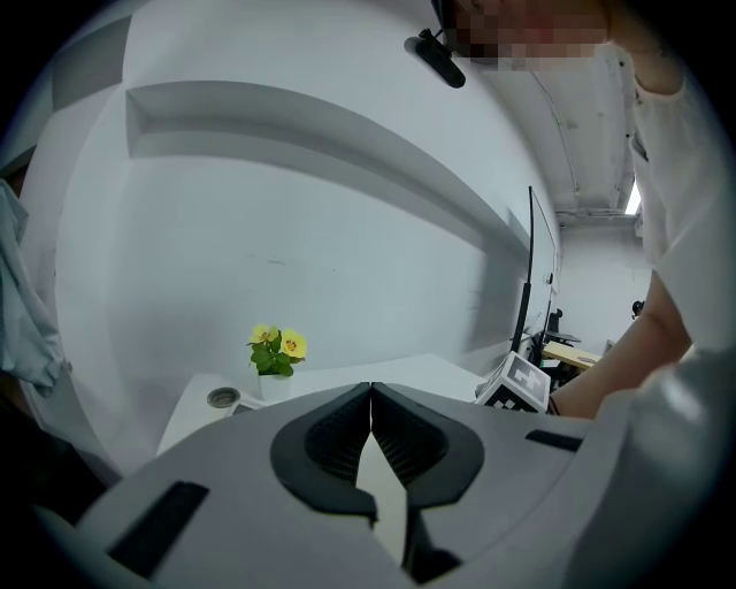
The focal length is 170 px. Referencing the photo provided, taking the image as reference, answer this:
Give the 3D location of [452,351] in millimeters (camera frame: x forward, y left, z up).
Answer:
(977, -523, -361)

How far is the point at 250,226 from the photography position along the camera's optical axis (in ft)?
1.396

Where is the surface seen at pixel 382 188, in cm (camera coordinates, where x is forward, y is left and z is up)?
(61.8, -5.7, 41.4)

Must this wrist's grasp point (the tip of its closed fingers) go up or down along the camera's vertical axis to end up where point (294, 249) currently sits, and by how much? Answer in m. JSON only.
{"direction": "up", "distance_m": 0.188}

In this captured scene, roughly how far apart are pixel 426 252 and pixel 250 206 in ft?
2.319

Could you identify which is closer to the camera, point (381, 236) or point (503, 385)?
point (503, 385)

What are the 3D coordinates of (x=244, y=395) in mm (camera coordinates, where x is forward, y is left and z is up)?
(292, 263, -218)

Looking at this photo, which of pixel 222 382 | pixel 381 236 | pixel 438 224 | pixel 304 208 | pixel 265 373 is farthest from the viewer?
pixel 438 224

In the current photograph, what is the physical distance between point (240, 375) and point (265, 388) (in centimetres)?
16.3

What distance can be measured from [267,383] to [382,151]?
30.47 inches

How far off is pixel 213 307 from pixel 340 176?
0.585 m

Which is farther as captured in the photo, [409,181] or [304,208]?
[409,181]

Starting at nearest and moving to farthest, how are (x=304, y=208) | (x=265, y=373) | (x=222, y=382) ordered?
(x=265, y=373)
(x=222, y=382)
(x=304, y=208)

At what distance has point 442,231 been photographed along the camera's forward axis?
2.656ft

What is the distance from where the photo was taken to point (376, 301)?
2.172ft

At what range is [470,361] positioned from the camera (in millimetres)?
1136

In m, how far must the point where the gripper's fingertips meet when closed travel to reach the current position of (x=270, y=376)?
0.272

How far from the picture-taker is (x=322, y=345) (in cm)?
57.4

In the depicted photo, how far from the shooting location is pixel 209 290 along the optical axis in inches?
15.32

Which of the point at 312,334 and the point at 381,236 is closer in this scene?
the point at 312,334

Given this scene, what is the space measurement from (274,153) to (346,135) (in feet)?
0.807

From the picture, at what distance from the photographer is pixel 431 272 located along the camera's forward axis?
79.7 cm

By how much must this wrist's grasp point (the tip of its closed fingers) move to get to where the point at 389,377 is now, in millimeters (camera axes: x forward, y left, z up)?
(371, -56, -199)

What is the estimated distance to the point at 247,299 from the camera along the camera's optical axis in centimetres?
44.5

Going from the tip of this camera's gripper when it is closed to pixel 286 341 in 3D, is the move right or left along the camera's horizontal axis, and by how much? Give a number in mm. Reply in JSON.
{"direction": "left", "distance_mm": 154}

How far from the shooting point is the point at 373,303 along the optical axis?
0.654 m

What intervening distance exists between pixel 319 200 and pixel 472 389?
0.765 m
